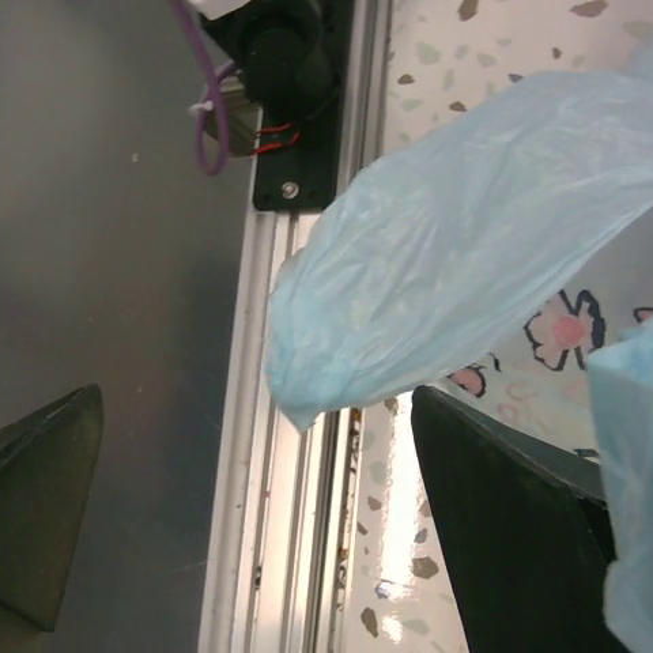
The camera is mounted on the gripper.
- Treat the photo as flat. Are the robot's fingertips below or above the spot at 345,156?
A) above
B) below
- B
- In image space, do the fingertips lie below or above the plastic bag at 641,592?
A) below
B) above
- B
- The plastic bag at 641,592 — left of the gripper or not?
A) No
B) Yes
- A
